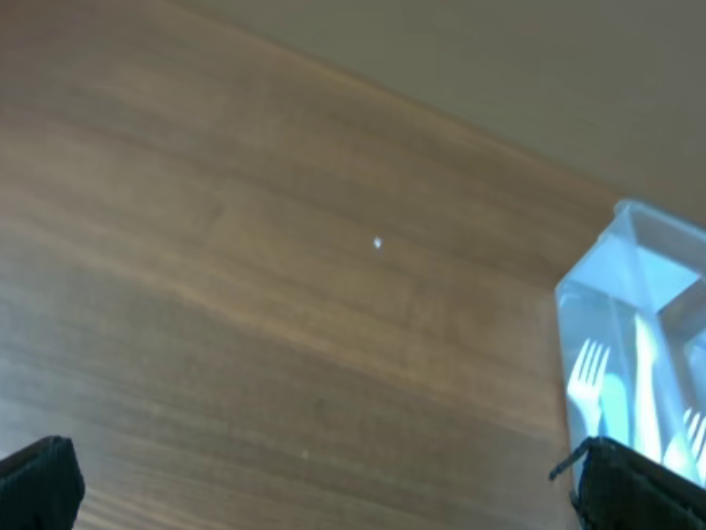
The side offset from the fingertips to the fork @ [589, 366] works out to 200 mm to the right.
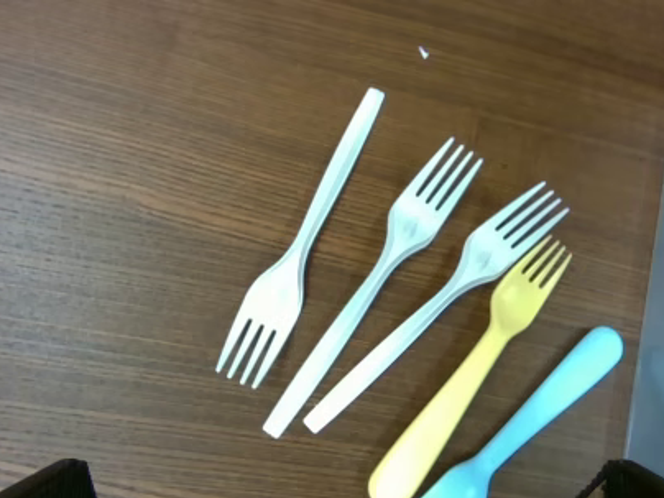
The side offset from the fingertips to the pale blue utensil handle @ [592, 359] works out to 126 mm to the right.
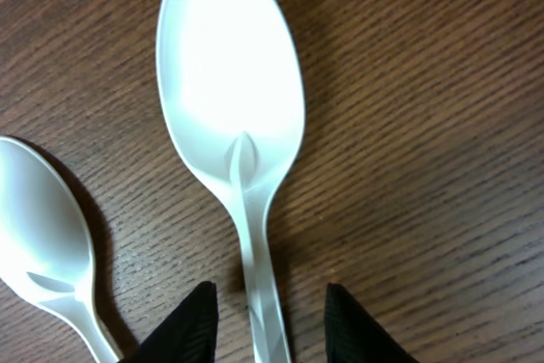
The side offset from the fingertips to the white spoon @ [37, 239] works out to 74 mm to the left.
